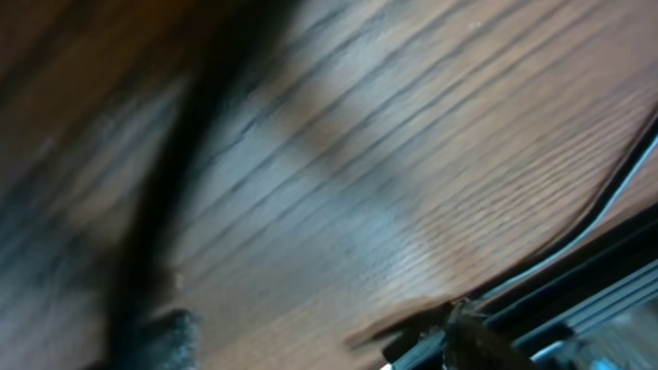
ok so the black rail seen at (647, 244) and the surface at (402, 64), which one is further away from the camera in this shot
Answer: The black rail seen at (647, 244).
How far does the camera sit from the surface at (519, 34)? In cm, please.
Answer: Roughly 8.5 cm.
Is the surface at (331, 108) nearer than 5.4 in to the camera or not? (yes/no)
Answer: Yes.
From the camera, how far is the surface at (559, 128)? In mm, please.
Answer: Roughly 112 mm.
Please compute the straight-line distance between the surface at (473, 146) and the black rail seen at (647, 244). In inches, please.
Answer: Roughly 5.0 in.
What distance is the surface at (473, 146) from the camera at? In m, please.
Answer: Roughly 0.103 m.
